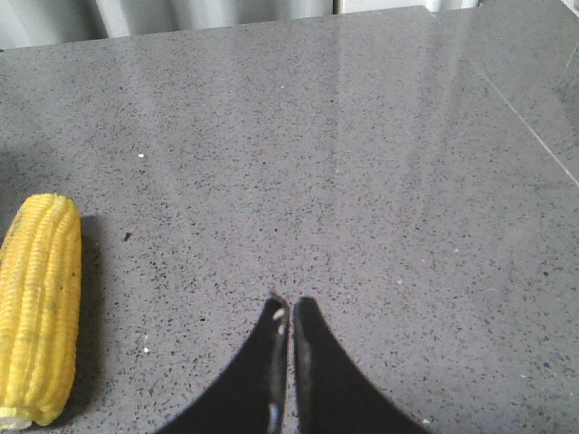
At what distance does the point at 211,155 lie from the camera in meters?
0.402

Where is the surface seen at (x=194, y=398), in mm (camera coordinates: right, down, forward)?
(-55, 107, 249)

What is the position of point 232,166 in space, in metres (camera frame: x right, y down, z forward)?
(-0.054, -0.036, 0.390)

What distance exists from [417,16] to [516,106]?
224 millimetres

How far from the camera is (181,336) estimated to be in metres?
0.276

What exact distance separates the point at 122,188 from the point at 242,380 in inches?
13.03

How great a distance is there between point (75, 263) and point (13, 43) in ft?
1.411

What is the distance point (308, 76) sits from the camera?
19.53 inches

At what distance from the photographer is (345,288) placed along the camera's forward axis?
297mm

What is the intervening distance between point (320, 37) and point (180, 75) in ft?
0.605

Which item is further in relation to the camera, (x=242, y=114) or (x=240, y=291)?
(x=242, y=114)

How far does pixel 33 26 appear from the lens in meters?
0.555

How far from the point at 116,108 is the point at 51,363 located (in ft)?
0.985

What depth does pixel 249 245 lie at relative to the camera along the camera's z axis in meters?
0.326

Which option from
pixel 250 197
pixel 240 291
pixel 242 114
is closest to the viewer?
pixel 240 291

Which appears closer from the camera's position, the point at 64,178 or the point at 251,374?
the point at 251,374

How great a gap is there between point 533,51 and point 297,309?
21.21 inches

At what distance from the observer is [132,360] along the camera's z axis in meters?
0.266

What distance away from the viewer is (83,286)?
1.002 feet

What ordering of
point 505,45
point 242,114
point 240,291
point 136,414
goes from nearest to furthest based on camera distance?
point 136,414 → point 240,291 → point 242,114 → point 505,45

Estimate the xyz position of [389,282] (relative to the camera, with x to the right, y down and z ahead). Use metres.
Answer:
(0.065, 0.051, 0.299)

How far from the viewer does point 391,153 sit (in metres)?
0.396
